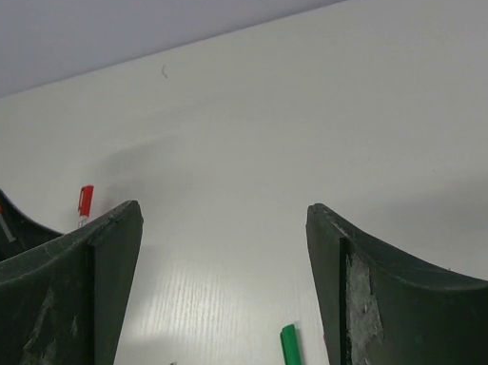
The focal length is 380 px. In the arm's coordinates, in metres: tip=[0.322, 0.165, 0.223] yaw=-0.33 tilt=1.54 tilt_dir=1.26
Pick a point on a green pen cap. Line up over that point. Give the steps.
Green pen cap: pixel (291, 351)
Where the gripper would land: (324, 332)
Offset right in the picture: about -0.027 m
Offset up in the picture: about -0.014 m
Picture right, in the arm's axes = (cos(yaw), sin(yaw)) = (cos(-0.33), sin(-0.33)) = (0.946, -0.324)
Picture up, in the arm's axes = (-sin(yaw), cos(yaw)) = (0.324, 0.946)
Move = offset right * picture right + offset up * picture up = -0.027 * (0.946, -0.324) + (-0.014) * (0.324, 0.946) = (-0.030, -0.004) m
New position = tip + move = (0.322, 0.165) + (-0.030, -0.004) = (0.292, 0.161) m
Length of the move = sqrt((-0.030)^2 + (-0.004)^2) = 0.030 m
Lined up already (within 0.02 m)? 0.030 >= 0.02, so no
